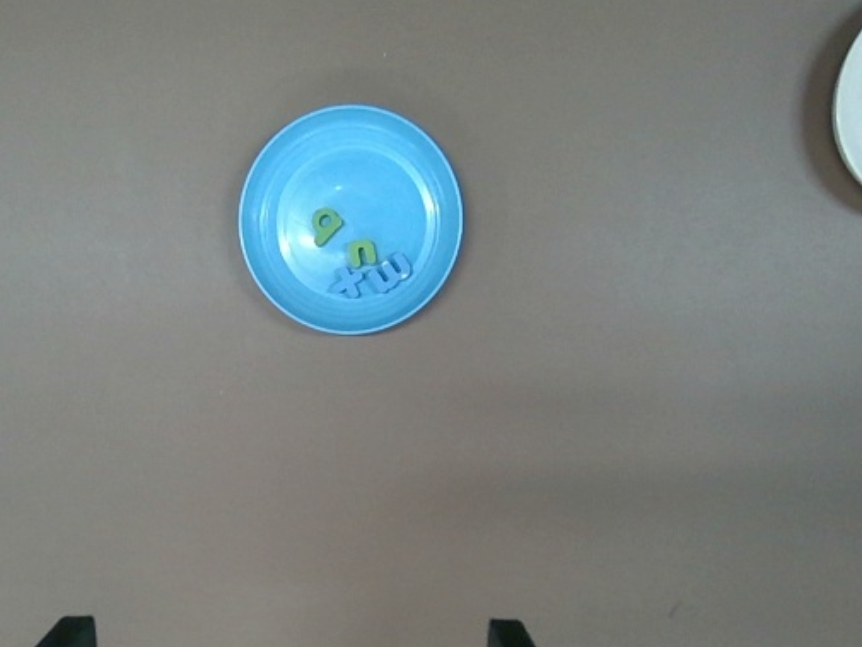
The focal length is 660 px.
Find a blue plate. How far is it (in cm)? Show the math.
Location: (277, 248)
Endpoints: (350, 106), (350, 335)
Apparent size = 335 − 106 = 229 px
Physical size ≈ 20.0 cm
Distance from the camera = focal length × physical size ÷ apparent size = 660 × 20.0 ÷ 229 = 57.6 cm
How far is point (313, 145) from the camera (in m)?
0.592
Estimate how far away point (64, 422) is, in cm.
64.7
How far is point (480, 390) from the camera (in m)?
0.631
